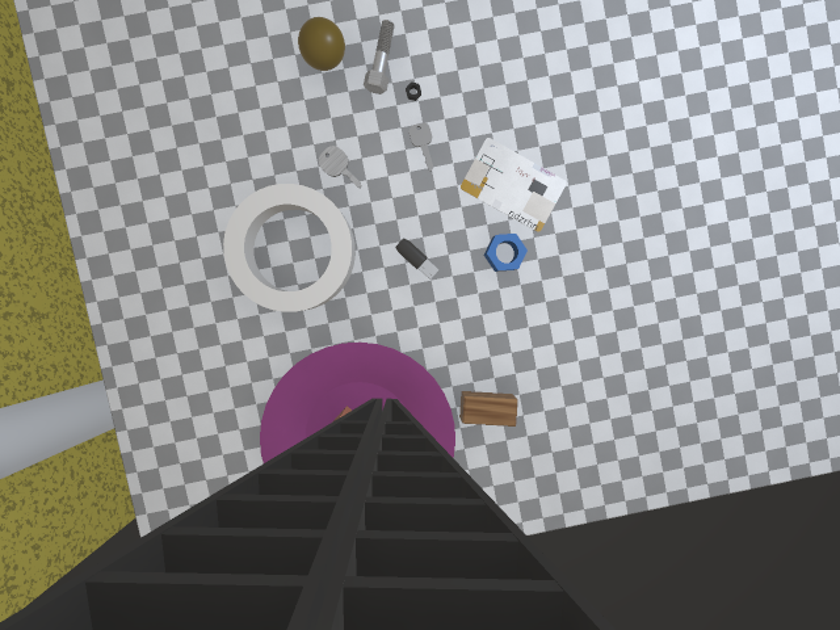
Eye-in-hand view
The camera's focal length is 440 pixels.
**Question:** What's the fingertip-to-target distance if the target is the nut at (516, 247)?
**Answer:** 30.5 centimetres in a straight line.

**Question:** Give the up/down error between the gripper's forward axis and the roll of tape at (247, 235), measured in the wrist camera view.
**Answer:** I'd say 4.7 centimetres up.

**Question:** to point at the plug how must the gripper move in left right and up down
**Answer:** Shift it 0.5 centimetres to the right and 2.7 centimetres up.

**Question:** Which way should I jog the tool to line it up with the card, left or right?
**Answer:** For the card, it's right.

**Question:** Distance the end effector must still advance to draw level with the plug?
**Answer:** Roughly 28.3 centimetres ahead of the tips.

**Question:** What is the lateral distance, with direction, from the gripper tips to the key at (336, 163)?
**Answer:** Best guess: 6.9 centimetres to the left.

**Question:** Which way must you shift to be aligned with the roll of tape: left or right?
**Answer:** Left.

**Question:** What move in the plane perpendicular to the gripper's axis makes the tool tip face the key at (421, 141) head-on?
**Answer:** Translate 0.9 centimetres to the right and 13.1 centimetres up.

